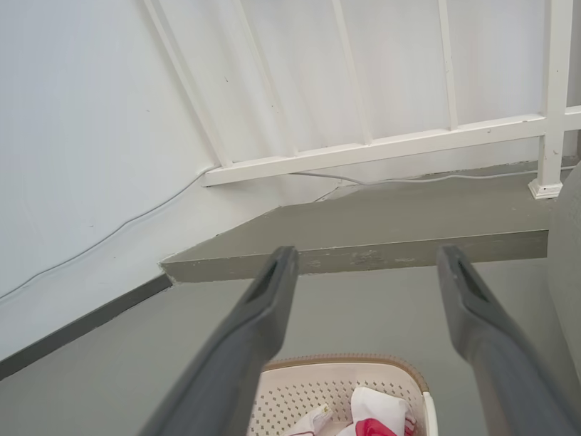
**Question:** Can you tell how far point column 150, row 333 is from the camera, in mm? No need to be exact. Leave out the unit.
**Answer:** 896

**Question:** distance camera point column 117, row 184
Measure in mm. No need to be exact. Leave out the unit.
**Answer:** 926

**Question:** what depth is point column 394, row 368 at
Measure in mm. No need to be exact. Leave out the unit.
**Answer:** 430

